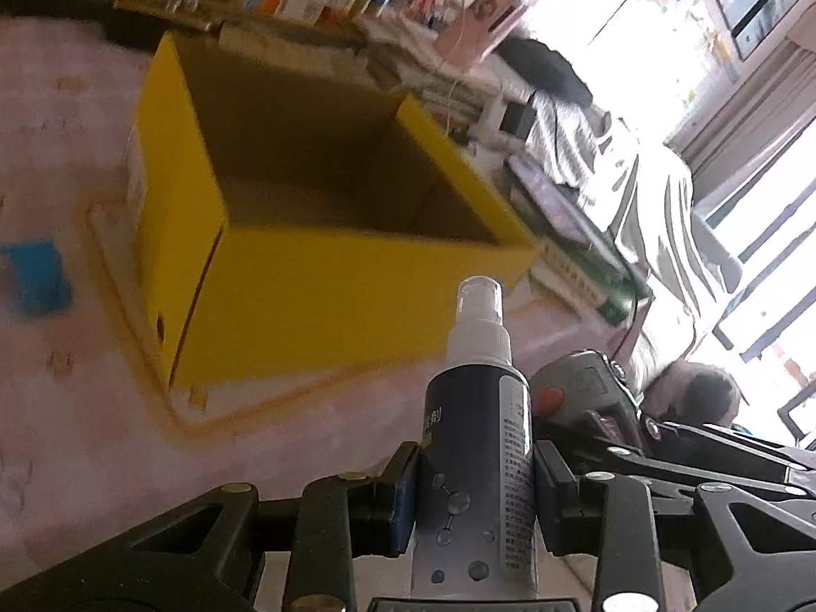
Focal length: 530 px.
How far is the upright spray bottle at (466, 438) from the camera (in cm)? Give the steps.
True span ≈ 2.7 cm
Edges: (422, 438), (531, 438)
Apparent span = 531 − 422 = 109 px
Depth = focal length × true span / apparent span = 530 × 2.7 / 109 = 13.1 cm
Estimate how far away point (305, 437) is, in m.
0.304
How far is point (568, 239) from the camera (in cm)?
67.1
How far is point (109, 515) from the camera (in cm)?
19.8
